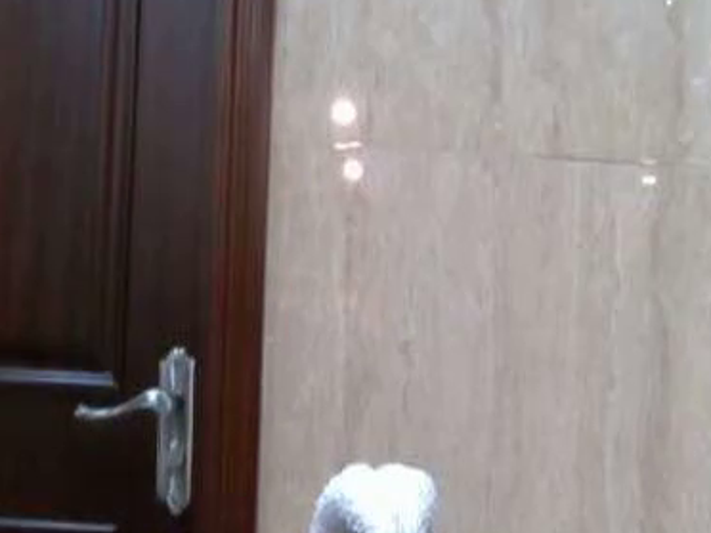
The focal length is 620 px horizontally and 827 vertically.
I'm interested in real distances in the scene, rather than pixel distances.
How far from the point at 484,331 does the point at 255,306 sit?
234mm

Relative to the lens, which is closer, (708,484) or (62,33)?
(708,484)

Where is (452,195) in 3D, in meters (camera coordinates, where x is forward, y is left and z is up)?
(0.651, -0.100, 0.053)

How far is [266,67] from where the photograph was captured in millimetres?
651

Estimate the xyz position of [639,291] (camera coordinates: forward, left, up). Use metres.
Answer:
(0.632, -0.291, -0.020)

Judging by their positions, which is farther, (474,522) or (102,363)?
(102,363)

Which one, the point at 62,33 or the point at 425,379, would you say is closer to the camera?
the point at 425,379

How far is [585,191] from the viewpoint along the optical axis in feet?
2.117

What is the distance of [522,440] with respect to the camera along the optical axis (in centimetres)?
62.1

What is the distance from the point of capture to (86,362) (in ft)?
2.430

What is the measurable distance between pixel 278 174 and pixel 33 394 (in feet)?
1.206

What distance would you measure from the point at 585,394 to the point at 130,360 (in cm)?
51.6

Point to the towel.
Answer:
[373, 514]

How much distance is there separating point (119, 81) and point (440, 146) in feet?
1.303

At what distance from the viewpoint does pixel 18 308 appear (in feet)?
2.453

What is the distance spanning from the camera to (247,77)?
651mm

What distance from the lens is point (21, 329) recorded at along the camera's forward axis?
745 mm

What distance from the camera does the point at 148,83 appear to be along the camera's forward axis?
2.530ft
